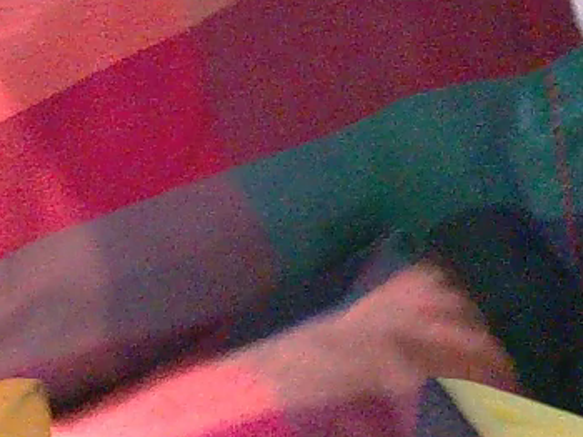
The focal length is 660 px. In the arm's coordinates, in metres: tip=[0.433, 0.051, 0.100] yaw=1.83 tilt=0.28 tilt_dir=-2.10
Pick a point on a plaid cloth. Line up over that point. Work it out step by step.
Plaid cloth: at (80, 65)
Going straight down, the gripper lands at: (291, 241)
Gap right in the picture ≈ -0.053 m
Gap up in the picture ≈ 0.041 m
Picture right, in the arm's axes = (cos(yaw), sin(yaw)) = (cos(1.83), sin(1.83)) = (-0.256, 0.967)
Picture up, in the arm's axes = (-sin(yaw), cos(yaw)) = (-0.967, -0.256)
Move = gap right * picture right + gap up * picture up = -0.053 * (-0.256, 0.967) + 0.041 * (-0.967, -0.256) = (-0.026, -0.062) m
Goal = tip + move = (0.433, 0.051) + (-0.026, -0.062) = (0.407, -0.011) m
Distance to move = sqrt((-0.026)^2 + (-0.062)^2) = 0.067 m
Lined up already (within 0.02 m)? 0.067 >= 0.02, so no
